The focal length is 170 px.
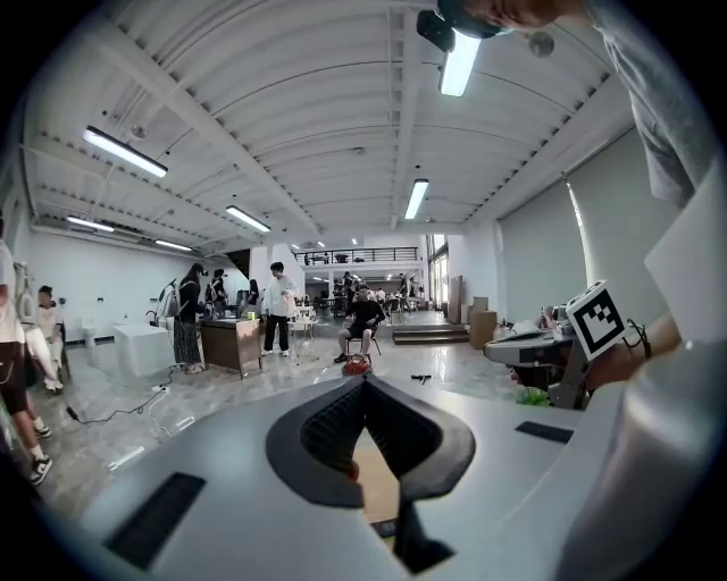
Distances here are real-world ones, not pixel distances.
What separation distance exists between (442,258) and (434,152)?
344.8cm

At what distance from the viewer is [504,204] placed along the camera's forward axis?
2316mm

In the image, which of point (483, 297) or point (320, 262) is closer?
point (483, 297)

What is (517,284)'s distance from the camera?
2.557 metres

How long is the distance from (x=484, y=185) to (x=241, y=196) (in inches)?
171.34

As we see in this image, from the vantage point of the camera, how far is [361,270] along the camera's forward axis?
5.198m

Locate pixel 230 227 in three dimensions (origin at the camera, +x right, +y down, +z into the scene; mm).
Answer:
(-3290, -1645, 3534)

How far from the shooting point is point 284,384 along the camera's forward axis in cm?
187.0

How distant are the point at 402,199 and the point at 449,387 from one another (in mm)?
3194

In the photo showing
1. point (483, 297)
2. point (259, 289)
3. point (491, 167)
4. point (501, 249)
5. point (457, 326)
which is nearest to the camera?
point (491, 167)

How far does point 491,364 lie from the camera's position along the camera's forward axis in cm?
212.7

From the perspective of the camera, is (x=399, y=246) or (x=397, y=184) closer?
(x=397, y=184)

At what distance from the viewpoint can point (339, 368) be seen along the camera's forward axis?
2435mm

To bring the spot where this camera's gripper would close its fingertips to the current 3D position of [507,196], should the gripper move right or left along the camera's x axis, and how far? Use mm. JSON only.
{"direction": "right", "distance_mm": 2491}

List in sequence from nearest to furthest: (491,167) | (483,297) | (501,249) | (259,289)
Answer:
(491,167), (501,249), (483,297), (259,289)

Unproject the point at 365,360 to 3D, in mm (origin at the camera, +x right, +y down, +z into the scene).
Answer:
(36, 679, 1662)

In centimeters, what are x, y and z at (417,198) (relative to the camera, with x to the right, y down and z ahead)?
(85.9, -147.0, 238.5)

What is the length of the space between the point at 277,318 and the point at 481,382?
3234mm

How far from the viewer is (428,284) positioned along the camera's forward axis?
5000 millimetres

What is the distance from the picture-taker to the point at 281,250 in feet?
15.738

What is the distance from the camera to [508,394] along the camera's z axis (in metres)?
1.346

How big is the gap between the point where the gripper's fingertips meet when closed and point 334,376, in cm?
234.9

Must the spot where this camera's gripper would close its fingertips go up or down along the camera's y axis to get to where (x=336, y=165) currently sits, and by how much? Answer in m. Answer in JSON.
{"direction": "up", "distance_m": 1.866}

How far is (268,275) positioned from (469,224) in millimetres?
5510

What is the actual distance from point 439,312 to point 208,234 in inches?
279.03

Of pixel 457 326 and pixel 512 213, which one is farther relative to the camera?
pixel 457 326

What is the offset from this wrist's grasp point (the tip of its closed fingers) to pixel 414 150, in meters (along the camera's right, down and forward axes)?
(0.672, -1.912, 1.692)
